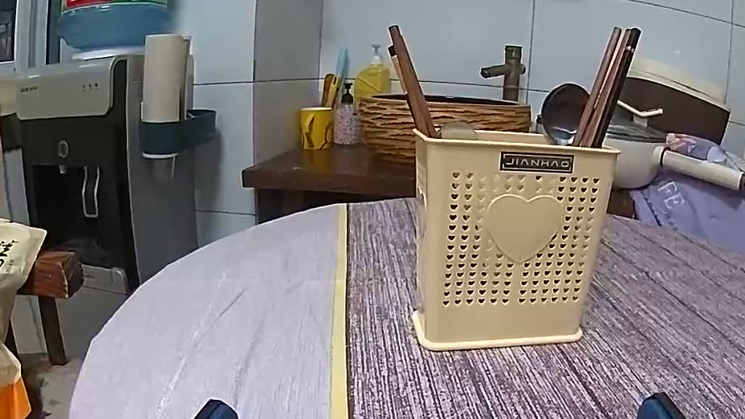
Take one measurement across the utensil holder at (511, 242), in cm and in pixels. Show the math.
Actual size ≈ 13.5 cm
Edges: (416, 240), (599, 241)
Size in the image = √((599 − 416)² + (241 − 240)²) = 183 px
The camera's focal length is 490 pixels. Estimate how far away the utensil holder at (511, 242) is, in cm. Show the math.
Distance from the camera = focal length × actual size ÷ size in the image = 490 × 13.5 ÷ 183 = 36.1 cm
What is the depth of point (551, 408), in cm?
30.1
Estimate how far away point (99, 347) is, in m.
0.318
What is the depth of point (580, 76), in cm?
125.2
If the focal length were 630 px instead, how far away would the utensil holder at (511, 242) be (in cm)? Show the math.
Distance from the camera = focal length × actual size ÷ size in the image = 630 × 13.5 ÷ 183 = 46.5 cm
